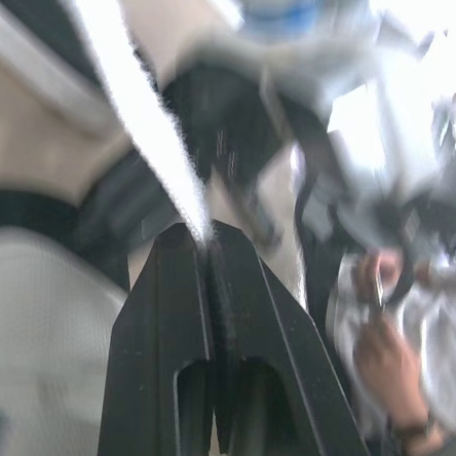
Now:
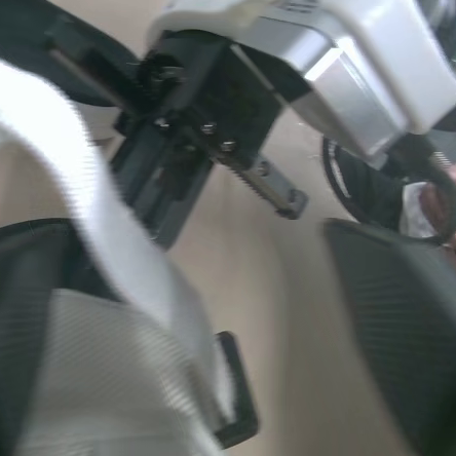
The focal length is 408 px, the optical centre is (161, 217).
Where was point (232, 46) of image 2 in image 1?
[260, 90]
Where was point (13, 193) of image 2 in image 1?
[12, 156]
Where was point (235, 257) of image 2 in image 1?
hidden
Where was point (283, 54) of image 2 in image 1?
[309, 106]
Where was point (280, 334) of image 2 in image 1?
hidden
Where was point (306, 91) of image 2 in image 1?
[315, 141]
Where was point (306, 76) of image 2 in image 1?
[322, 128]
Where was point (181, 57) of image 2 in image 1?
[211, 82]
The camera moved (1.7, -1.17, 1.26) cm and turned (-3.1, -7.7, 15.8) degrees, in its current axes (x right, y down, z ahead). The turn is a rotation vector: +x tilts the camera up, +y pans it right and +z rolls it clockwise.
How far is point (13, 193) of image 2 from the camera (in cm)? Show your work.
Same point in image 1: (12, 156)
Lens distortion: small
Without the rotation = (12, 156) rotated by (3.1, 7.7, -15.8) degrees = (57, 171)
Parallax in x = 57 - 13 = 44 px
Pixels from centre = 57 - 161 = -104 px
Depth = (focal length * move right - pixels from centre * move ahead) / parallax = (408 * 1.7 - (-104) * 1.26) / 44 = (693.6 - (-131.04)) / 44 = 824.64 / 44 = 18.7 cm
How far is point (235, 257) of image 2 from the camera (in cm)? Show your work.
Same point in image 1: hidden, so can't triangulate
Depth ~ 22.8 cm
